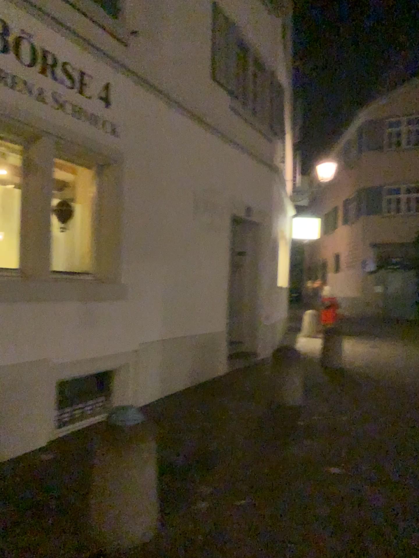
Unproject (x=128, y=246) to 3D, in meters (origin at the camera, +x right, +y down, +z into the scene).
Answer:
(-0.83, -0.28, 4.89)

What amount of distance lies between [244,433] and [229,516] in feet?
4.95

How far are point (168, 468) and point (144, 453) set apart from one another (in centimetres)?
108

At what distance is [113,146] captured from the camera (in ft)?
15.2

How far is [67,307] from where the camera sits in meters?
4.15

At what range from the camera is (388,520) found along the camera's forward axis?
297cm

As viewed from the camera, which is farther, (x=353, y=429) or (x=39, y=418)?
(x=353, y=429)

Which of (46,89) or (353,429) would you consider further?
(353,429)

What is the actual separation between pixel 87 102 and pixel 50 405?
2.74 meters

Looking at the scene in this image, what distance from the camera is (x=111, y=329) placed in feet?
15.5

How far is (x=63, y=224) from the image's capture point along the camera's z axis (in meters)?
4.56

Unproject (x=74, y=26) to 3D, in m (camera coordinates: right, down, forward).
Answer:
(-1.19, -2.19, 4.15)

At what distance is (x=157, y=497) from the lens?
113 inches

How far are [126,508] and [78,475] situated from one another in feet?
3.25

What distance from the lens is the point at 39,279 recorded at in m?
4.05

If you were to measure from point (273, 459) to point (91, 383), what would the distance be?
190 centimetres

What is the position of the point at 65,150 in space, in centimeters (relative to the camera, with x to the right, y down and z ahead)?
(-128, -110, 420)

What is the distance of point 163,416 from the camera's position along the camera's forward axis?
4836mm

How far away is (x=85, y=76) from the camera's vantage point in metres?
4.29

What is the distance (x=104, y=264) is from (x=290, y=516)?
2.88m
